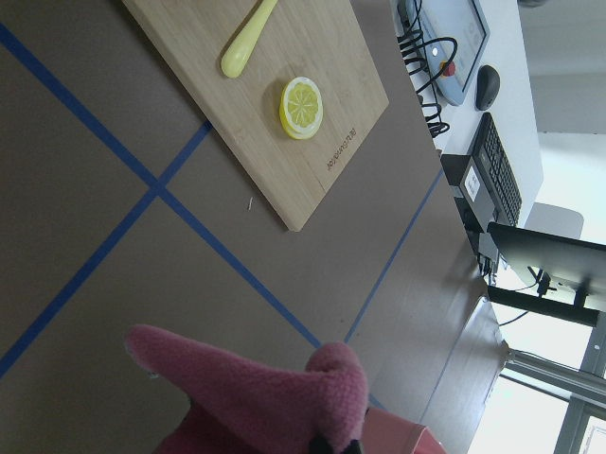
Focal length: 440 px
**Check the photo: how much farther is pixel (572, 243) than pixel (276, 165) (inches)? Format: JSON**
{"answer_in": 14.7}

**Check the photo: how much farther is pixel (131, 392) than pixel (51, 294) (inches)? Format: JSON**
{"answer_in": 2.7}

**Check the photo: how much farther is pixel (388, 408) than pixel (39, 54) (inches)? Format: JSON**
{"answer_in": 19.6}

